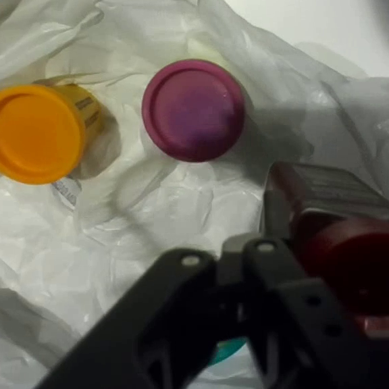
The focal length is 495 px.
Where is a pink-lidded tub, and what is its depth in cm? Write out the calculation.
Position in the image: (194, 110)
Endpoints: (142, 111), (245, 111)
Span in the image = 245 - 142 = 103 px
True span ~ 5.0 cm
Distance = focal length * true span / span in the image = 495 * 5.0 / 103 = 24.0 cm
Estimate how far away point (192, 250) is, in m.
0.12
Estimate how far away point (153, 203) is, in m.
0.30
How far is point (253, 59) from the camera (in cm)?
24.8
